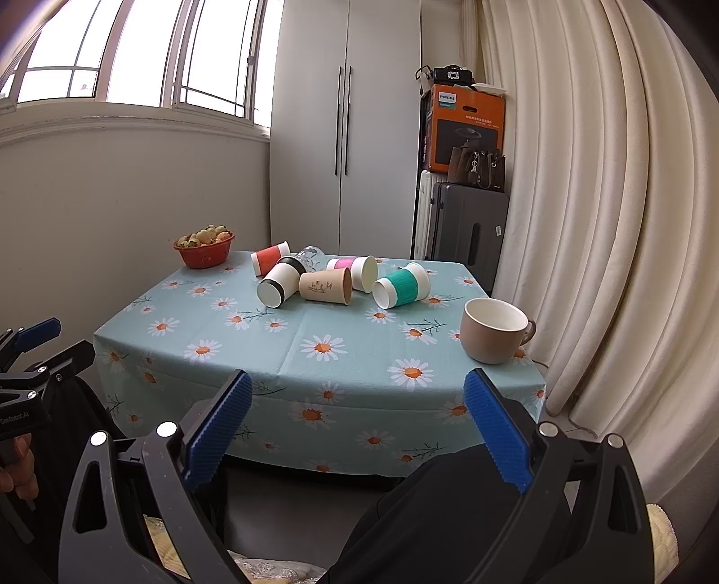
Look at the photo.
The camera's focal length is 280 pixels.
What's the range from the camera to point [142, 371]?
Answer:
Close to 0.37 metres.
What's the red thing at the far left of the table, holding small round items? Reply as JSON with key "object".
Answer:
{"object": "basket"}
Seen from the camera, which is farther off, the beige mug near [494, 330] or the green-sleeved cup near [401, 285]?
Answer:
The green-sleeved cup is more distant.
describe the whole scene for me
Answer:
A table with a light blue daisy-print cloth stands in a room by a window, with several disposable cups lying on their sides in the middle. A red basket of small round items sits at the far left and a mug at the right. Behind it are a tall pale cabinet, a stack with a suitcase and an orange box, and cream curtains, while blue-padded gripper jaws show in the foreground.
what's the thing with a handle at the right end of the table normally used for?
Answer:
It's normally used for drinking hot drinks like coffee or tea.
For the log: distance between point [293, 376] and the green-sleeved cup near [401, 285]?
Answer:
roughly 0.25 metres
